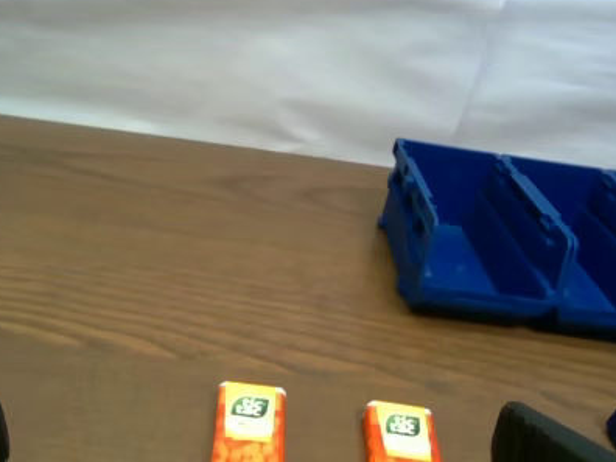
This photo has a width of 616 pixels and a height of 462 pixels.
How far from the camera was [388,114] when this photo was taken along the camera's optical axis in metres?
0.59

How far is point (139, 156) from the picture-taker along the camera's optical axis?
541 mm

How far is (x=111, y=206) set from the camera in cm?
44.6

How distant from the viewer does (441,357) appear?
362 millimetres

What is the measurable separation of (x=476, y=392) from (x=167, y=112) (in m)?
0.44

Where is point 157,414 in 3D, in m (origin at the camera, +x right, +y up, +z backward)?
(-0.085, -0.104, -0.273)

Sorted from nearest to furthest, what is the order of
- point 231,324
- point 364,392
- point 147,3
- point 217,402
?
point 217,402
point 364,392
point 231,324
point 147,3

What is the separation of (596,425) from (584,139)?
38.1 centimetres

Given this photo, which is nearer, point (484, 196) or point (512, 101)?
point (484, 196)

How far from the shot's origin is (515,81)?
0.58 meters

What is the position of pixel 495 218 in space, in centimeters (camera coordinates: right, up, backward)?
(15.9, 1.0, -46.1)

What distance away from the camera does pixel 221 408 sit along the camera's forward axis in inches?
10.86

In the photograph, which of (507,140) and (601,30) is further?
(507,140)

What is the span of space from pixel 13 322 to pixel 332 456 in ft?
0.71

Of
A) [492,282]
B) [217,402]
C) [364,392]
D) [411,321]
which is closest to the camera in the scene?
[217,402]

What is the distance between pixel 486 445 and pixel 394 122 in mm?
384

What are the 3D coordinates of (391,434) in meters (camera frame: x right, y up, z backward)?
(0.045, -0.113, -0.285)

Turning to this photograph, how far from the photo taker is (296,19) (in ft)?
1.75

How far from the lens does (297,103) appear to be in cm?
58.3

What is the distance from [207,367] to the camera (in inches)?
12.20

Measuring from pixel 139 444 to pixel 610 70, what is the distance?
58.6 centimetres

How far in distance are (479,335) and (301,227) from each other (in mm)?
177
